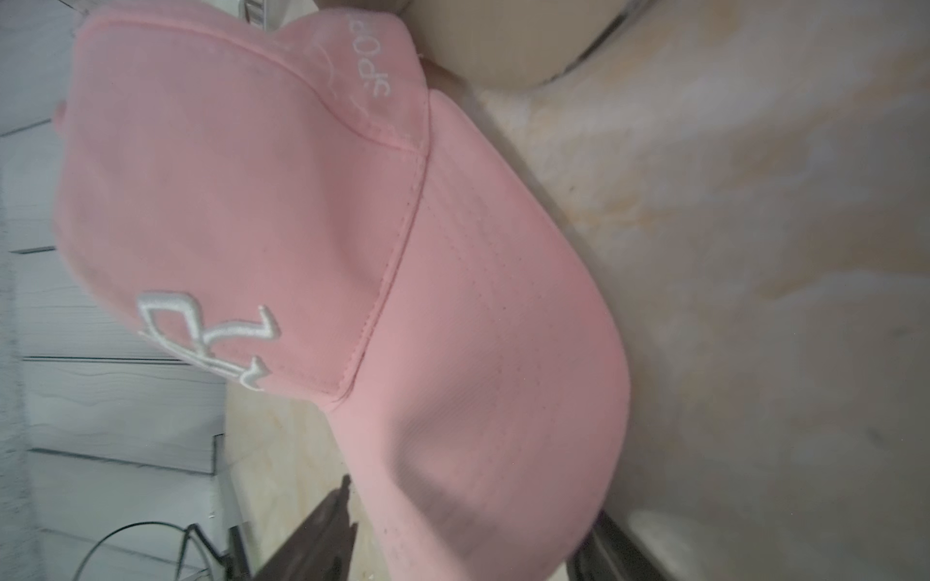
The forward distance from the fingertips along the tool axis to the brim at (531, 340) is 11 millimetres.
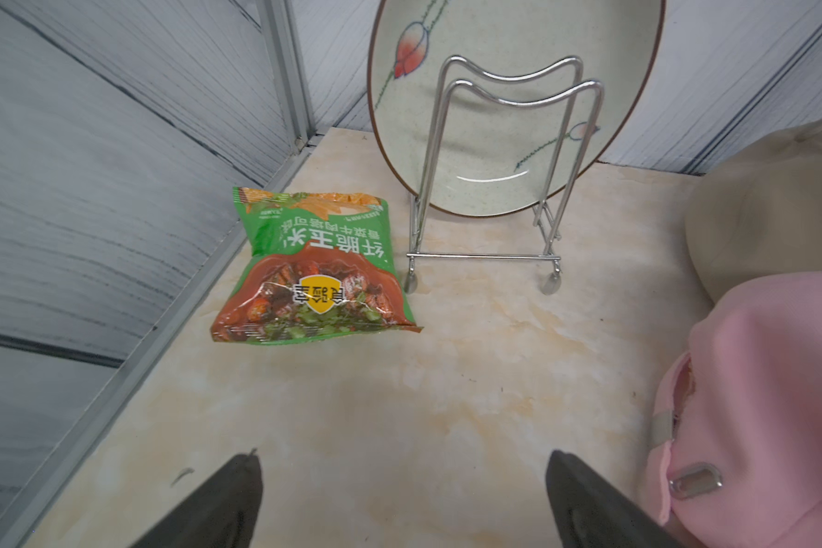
The forward distance from the fingertips along the tool axis to the pink cap is 44 millimetres.
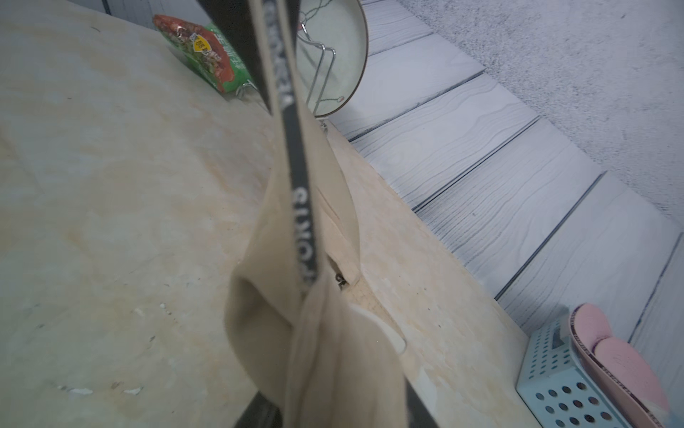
The forward distance from the fingertips along the tool axis to the light blue basket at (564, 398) is 106 millimetres.
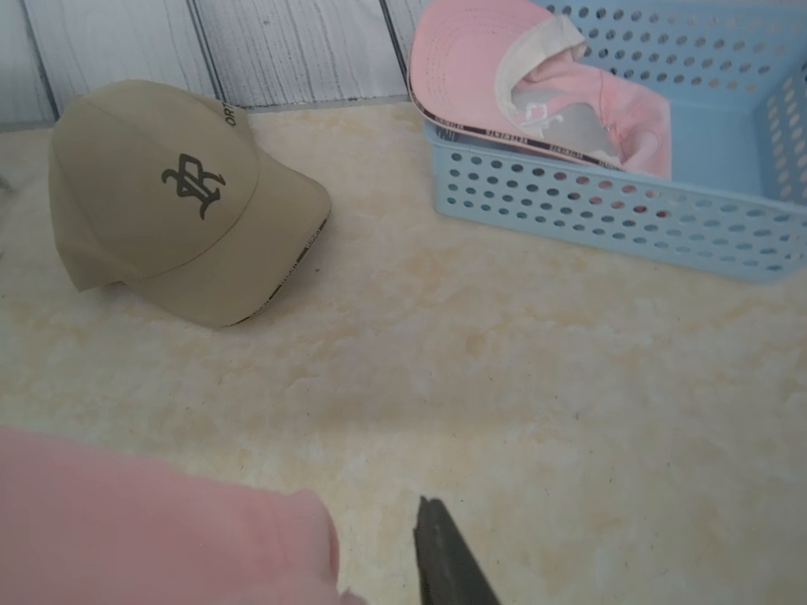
The forward distance from the fingertips along the tool axis to the blue basket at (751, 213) is 172 millimetres.
